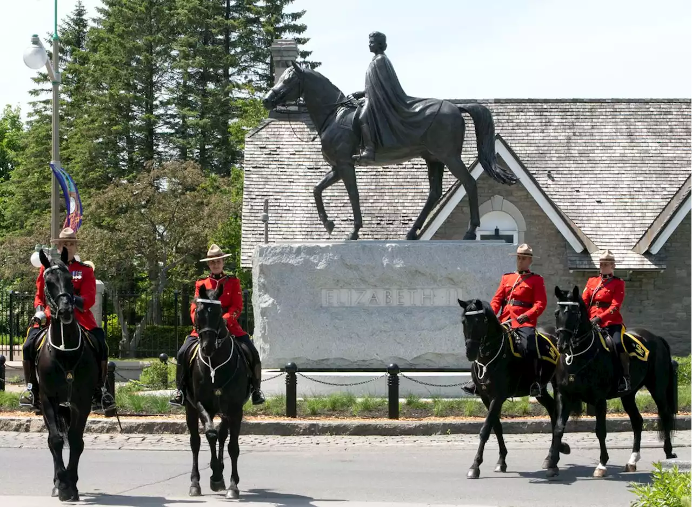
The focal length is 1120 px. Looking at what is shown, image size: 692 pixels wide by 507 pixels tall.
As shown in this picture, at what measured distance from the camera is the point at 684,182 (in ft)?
108

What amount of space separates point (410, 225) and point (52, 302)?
70.8 ft

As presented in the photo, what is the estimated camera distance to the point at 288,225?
102 feet

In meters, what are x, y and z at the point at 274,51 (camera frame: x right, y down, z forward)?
(-2.47, -6.97, 38.41)

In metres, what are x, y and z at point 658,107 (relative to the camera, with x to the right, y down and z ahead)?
(9.85, -4.59, 35.19)

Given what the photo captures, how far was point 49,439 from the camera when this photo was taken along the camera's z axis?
1063 centimetres

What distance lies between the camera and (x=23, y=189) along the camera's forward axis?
193ft

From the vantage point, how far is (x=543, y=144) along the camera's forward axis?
34250 mm

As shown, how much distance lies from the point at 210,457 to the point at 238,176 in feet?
105

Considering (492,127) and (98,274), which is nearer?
(492,127)

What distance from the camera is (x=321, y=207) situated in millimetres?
18219

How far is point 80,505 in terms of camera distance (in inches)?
400

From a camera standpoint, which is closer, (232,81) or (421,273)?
(421,273)

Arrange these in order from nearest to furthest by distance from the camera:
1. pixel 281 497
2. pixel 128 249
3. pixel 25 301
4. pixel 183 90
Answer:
pixel 281 497
pixel 25 301
pixel 128 249
pixel 183 90

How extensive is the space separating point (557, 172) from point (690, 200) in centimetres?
425

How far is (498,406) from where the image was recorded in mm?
12383

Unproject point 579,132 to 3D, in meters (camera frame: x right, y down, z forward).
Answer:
(7.22, -3.74, 34.53)

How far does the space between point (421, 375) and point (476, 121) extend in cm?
420

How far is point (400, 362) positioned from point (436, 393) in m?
0.78

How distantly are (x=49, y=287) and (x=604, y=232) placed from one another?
24077 mm

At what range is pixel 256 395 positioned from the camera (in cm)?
1179

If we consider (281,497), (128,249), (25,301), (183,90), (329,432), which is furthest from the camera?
(183,90)
